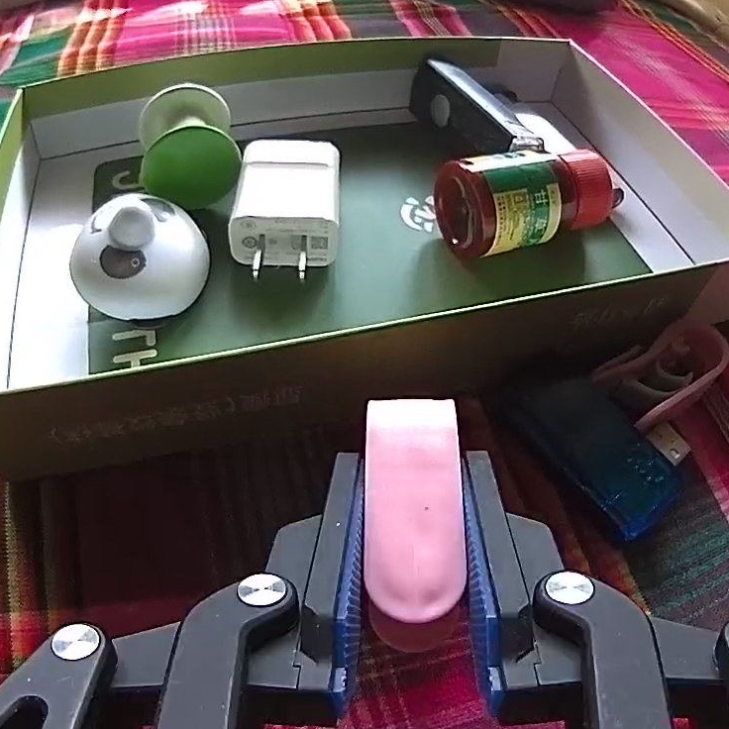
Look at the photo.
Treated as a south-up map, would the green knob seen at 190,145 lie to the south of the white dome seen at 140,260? yes
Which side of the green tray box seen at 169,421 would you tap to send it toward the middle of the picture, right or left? left
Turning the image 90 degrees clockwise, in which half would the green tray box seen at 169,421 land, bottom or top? top
